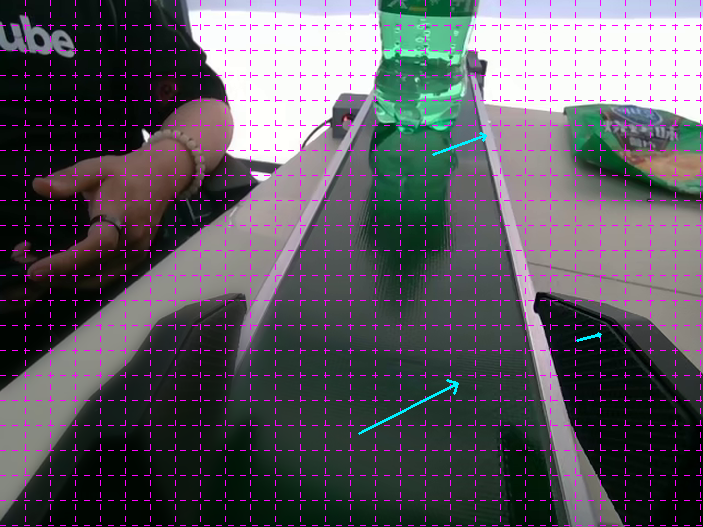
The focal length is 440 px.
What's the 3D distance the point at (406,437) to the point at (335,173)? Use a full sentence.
Taking depth into account, the point at (406,437) and the point at (335,173) are 15.4 cm apart.

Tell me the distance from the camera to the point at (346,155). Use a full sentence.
The point at (346,155) appears at a camera distance of 24.8 cm.

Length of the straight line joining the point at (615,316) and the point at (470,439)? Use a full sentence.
The real-world distance between the point at (615,316) and the point at (470,439) is approximately 4.2 cm.

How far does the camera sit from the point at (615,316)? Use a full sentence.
The photo places the point at (615,316) at a depth of 7.6 cm.

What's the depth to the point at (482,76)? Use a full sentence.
The point at (482,76) sits 47.5 cm from the camera.

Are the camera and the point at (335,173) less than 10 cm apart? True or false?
False.

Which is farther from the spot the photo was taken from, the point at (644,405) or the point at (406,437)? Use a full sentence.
Of the point at (644,405) and the point at (406,437), the one with the larger depth is the point at (406,437).

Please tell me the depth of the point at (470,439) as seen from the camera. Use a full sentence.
Along the camera's viewing axis, the point at (470,439) is 9.8 cm out.

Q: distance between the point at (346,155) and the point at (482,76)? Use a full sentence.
The actual distance between the point at (346,155) and the point at (482,76) is close to 30.8 cm.

